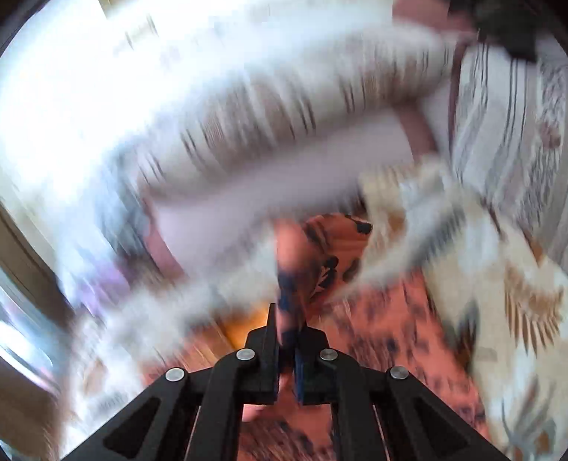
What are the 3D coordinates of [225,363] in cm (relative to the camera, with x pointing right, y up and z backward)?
(-2.0, -4.4, -6.5)

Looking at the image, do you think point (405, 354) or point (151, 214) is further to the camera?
point (151, 214)

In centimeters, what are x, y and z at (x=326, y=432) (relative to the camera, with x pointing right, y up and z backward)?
(4.4, -20.2, -16.0)

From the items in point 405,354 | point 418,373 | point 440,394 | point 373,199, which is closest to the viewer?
point 440,394

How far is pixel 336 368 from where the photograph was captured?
6.3cm

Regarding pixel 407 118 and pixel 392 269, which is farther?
pixel 407 118

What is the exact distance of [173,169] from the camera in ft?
1.29

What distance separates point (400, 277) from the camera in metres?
0.27

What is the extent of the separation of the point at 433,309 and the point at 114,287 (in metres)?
0.72

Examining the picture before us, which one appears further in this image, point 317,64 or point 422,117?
point 422,117

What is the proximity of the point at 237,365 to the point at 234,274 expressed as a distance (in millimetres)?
381

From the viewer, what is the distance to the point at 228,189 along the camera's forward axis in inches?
18.86

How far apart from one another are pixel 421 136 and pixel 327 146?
24.2cm

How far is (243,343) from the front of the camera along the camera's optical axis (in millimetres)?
295

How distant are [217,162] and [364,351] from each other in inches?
16.11

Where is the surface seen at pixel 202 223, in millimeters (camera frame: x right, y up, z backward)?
(-187, 19, -502)

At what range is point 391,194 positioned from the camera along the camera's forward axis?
0.42 m

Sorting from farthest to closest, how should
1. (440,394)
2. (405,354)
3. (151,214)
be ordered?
(151,214) → (405,354) → (440,394)

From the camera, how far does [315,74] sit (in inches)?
12.63

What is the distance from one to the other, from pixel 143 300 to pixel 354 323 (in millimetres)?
495

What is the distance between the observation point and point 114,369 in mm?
326

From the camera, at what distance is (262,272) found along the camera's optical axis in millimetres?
407

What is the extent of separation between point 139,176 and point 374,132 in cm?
49.9
